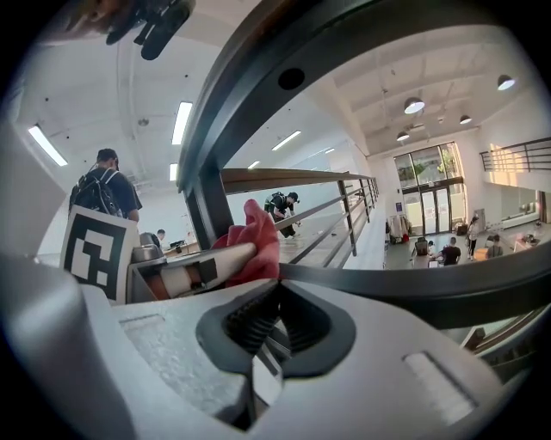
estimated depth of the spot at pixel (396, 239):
483 cm
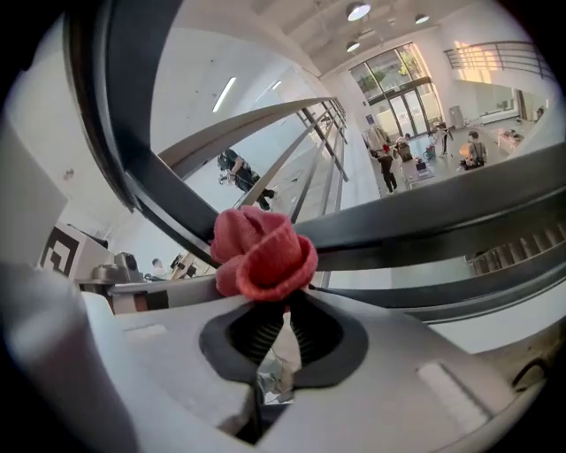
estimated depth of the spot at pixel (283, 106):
58 cm
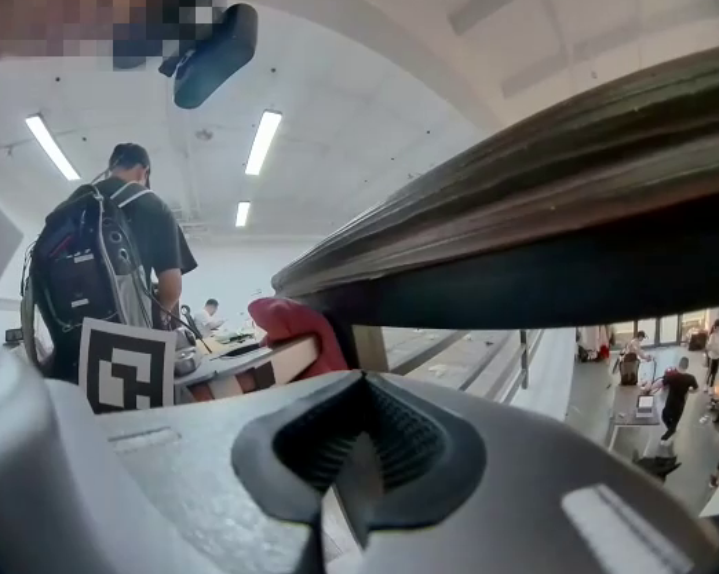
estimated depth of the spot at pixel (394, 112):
252 cm
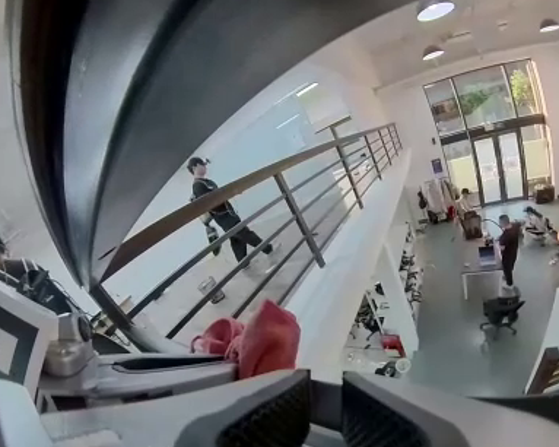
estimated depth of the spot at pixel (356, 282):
151 cm
